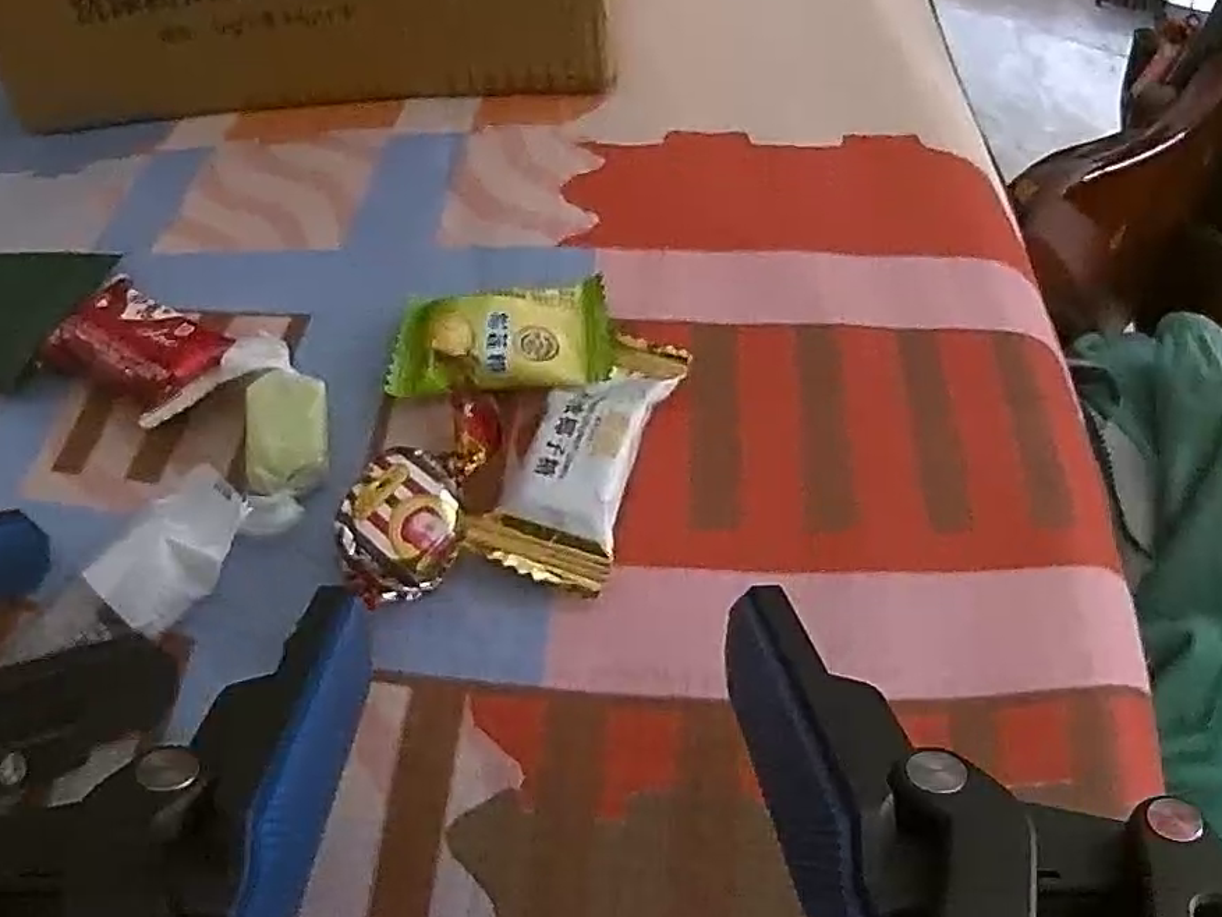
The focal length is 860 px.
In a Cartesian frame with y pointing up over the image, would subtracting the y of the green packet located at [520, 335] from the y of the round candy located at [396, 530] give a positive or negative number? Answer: negative
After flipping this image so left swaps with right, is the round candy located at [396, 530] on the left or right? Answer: right
